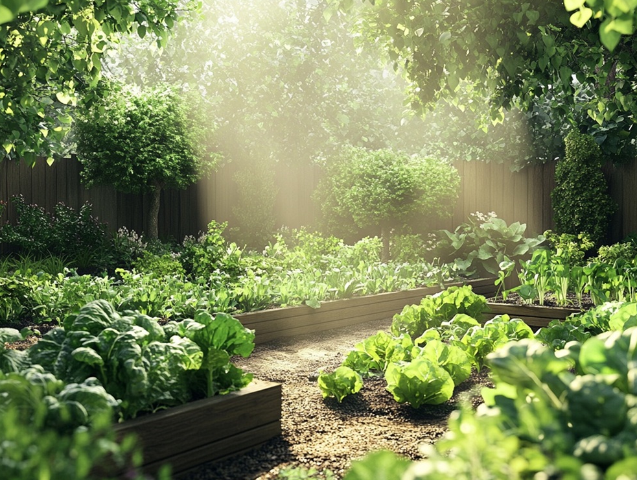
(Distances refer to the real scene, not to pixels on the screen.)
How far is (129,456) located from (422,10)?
359 centimetres

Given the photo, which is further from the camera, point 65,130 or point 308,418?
point 65,130

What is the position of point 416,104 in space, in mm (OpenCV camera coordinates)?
(831, -1153, 5349)

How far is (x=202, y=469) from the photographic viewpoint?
90.8 inches

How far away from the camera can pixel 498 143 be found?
13.4 meters

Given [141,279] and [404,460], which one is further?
[141,279]

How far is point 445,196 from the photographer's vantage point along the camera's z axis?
10396 mm

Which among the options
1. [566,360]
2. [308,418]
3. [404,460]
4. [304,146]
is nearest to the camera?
[404,460]

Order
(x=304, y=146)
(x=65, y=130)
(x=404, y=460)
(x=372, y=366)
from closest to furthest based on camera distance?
(x=404, y=460), (x=372, y=366), (x=65, y=130), (x=304, y=146)

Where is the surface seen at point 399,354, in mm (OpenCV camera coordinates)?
(459, 649, 3568)

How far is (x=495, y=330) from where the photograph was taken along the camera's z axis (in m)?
3.68

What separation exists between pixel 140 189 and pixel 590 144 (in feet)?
22.7

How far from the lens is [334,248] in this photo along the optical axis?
859 cm

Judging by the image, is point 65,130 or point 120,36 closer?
point 65,130

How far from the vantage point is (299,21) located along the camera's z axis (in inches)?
712

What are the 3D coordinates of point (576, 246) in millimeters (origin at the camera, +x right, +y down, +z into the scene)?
(3335, 80, 8134)

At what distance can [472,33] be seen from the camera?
4.08m

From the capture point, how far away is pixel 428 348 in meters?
3.29

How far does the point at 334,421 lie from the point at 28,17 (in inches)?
124

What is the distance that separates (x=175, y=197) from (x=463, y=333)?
27.4 ft

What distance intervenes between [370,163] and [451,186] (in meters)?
1.41

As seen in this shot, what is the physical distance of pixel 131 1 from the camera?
3989 mm

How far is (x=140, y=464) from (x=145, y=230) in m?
9.35
